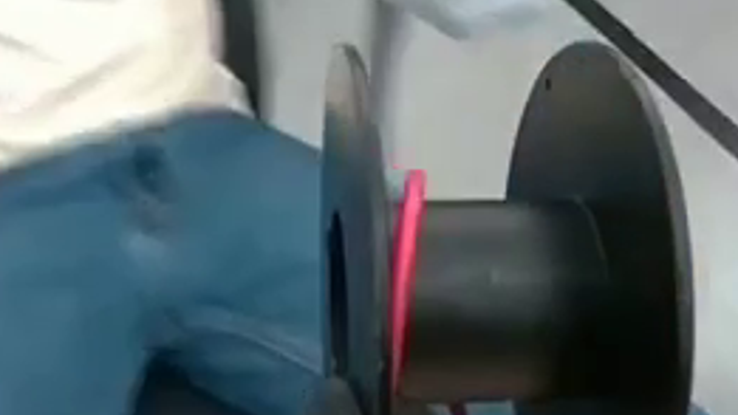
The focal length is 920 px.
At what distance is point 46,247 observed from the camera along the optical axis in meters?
0.63

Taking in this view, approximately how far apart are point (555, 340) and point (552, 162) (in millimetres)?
31

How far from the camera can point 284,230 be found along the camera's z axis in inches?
27.86

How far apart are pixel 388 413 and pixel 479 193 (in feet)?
5.32

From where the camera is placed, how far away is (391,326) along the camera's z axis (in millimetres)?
99

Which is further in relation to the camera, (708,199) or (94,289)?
(708,199)

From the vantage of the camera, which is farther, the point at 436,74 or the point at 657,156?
the point at 436,74

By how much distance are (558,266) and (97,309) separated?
54.2 centimetres

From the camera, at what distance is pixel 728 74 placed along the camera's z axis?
205.2 centimetres

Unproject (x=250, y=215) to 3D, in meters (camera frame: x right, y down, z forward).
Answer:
(-0.095, 0.007, 0.714)

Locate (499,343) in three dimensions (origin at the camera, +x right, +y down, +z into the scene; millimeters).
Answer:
(17, 19, 125)

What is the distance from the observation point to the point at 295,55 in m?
1.97

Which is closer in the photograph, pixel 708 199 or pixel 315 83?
pixel 708 199

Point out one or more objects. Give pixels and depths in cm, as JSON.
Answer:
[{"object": "seated person", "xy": [26, 100], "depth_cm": 69.0}, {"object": "dark spool", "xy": [510, 286], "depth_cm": 12.6}]

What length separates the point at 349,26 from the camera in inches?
81.31

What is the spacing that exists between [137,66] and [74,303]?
218mm

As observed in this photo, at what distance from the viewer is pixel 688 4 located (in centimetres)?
224.5

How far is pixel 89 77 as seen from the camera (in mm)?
711
